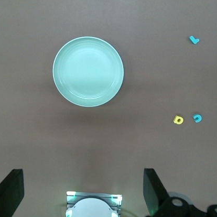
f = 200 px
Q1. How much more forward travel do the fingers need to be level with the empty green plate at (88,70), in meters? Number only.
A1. 0.431

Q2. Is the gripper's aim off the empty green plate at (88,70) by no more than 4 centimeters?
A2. no

